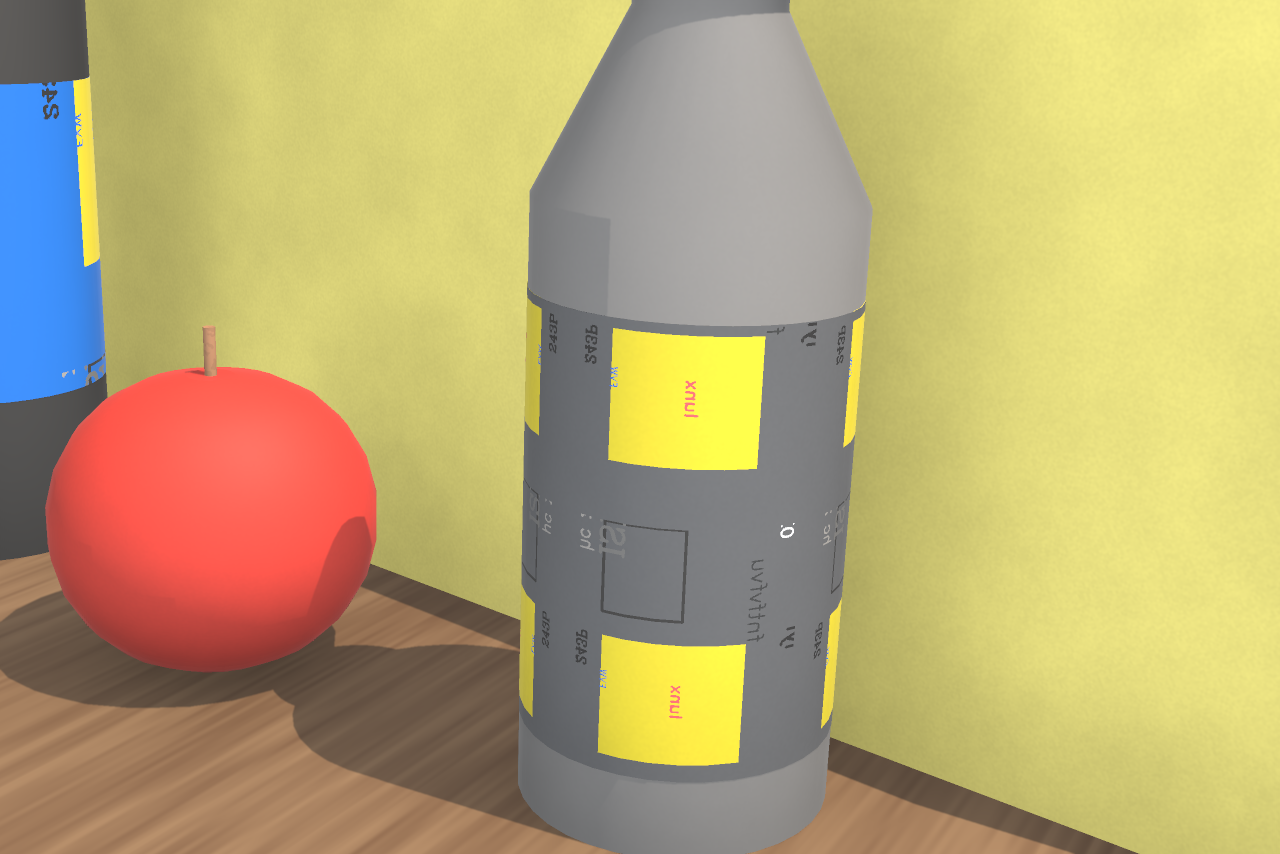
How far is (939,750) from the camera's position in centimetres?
30.4

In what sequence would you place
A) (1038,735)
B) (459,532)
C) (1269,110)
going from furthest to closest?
(459,532) > (1038,735) > (1269,110)

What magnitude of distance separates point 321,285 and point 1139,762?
0.221m

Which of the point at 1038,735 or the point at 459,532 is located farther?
the point at 459,532

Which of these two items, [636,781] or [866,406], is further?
[866,406]

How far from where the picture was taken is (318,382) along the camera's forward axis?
398 mm

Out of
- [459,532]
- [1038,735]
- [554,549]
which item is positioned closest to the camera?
[554,549]

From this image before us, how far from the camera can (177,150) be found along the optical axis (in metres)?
0.416

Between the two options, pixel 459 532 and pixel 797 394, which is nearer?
pixel 797 394

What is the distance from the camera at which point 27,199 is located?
1.227ft

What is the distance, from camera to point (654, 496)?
255 mm

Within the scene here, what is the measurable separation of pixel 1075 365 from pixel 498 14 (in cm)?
14.5

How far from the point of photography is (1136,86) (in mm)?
255

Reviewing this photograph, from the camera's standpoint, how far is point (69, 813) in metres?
0.280

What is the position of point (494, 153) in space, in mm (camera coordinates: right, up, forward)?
(-32, 59, 346)

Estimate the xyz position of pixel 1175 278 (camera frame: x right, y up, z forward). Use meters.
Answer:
(0.087, 0.024, 0.257)

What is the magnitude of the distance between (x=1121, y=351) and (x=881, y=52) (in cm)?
6.8

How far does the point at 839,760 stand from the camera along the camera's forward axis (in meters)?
0.310

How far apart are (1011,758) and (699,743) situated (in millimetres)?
65

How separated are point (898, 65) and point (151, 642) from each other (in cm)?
18.1

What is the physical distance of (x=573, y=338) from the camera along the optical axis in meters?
0.256

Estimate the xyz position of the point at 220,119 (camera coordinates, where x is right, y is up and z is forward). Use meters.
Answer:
(-0.106, 0.078, 0.402)
